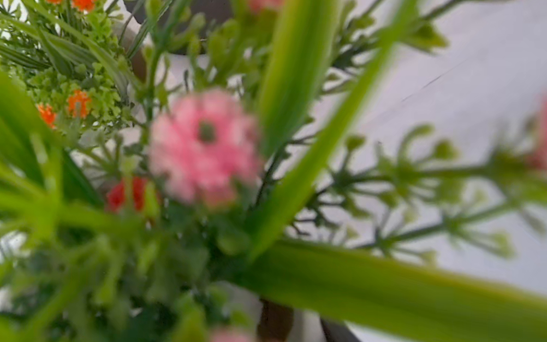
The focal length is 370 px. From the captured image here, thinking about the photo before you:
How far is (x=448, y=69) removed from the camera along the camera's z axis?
277 mm

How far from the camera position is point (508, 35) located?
0.939ft

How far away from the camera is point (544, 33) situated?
28.8 cm

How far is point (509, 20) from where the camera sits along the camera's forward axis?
290 mm

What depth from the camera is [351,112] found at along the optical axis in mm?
71

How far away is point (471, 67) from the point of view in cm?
27.8

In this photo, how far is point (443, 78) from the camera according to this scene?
0.275 meters
